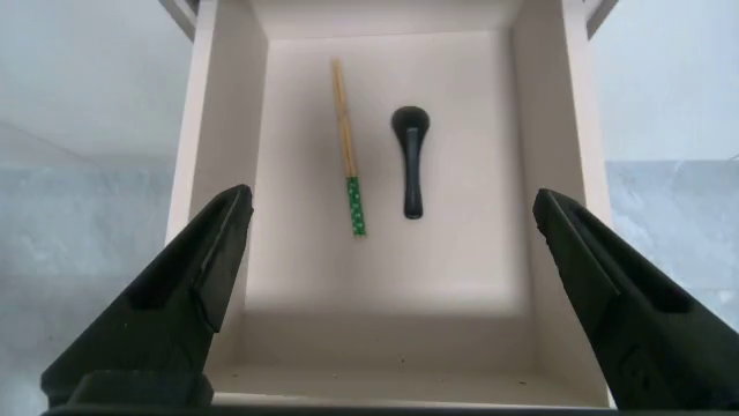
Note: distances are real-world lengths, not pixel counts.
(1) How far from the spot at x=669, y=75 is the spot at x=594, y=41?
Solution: 0.138 m.
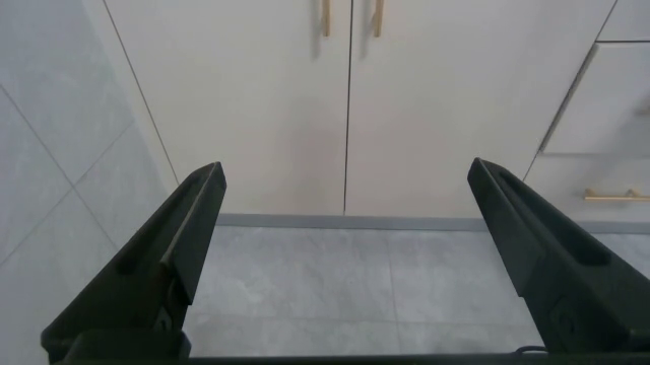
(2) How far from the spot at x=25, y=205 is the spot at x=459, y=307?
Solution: 0.855 m.
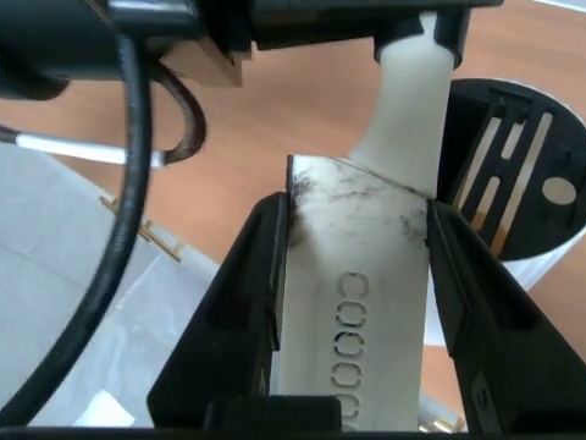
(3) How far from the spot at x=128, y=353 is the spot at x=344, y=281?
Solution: 1.509 m.
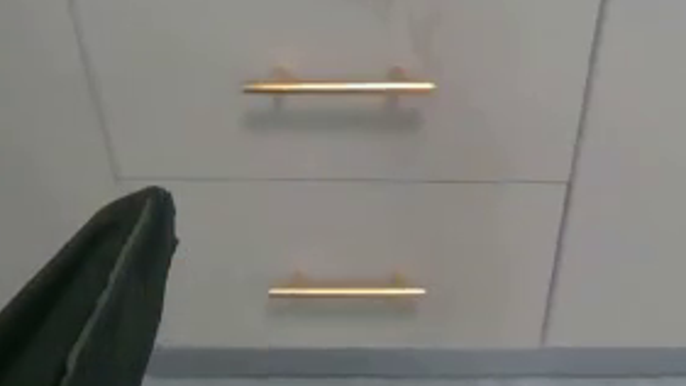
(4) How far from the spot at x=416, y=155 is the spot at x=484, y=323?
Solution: 0.235 m.
